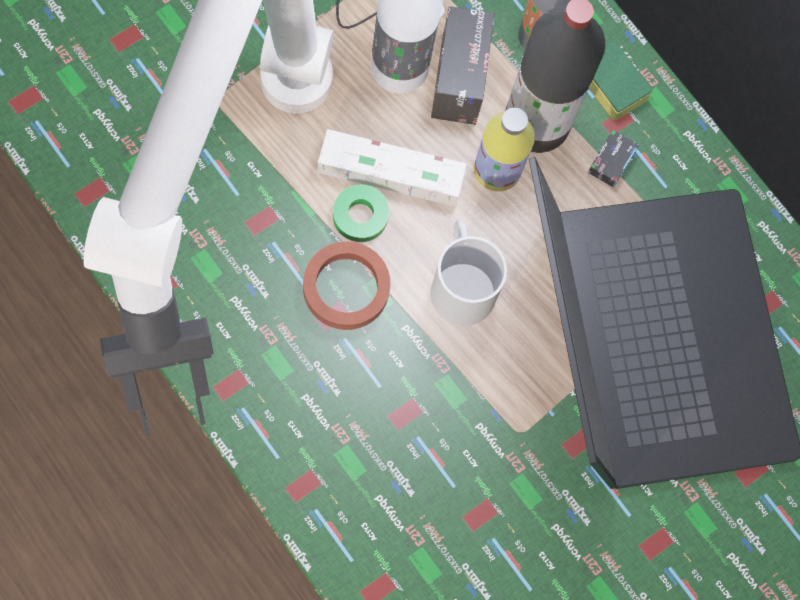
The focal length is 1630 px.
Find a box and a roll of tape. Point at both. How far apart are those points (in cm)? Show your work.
Box: at (391, 167), depth ~ 202.2 cm
Roll of tape: at (351, 254), depth ~ 200.2 cm
Gap in the image plane ~ 11.9 cm
Depth gap = 202.2 - 200.2 = 2.0 cm
Distance = sqrt(gap in the image plane**2 + depth gap**2) = sqrt(11.9**2 + 2.0**2) = 12.1 cm
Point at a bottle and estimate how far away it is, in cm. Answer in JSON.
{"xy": [504, 150], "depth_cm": 194.7}
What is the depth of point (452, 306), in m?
1.95
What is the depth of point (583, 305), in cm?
201.3
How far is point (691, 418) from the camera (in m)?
1.98
